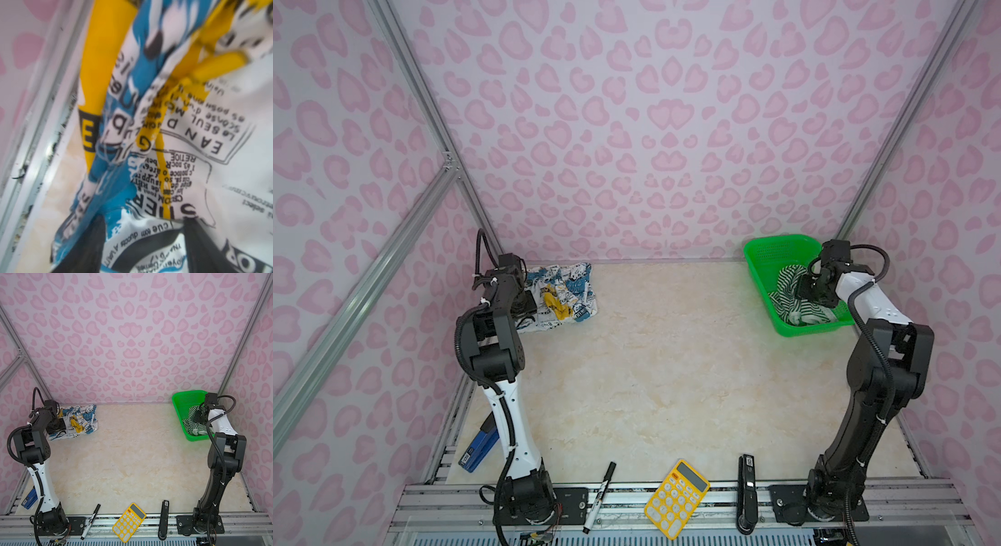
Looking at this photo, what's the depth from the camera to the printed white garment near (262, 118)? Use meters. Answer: Approximately 0.064 meters.
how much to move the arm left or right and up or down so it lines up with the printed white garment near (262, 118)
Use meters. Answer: Move the gripper 0.050 meters to the right and 0.065 meters up.
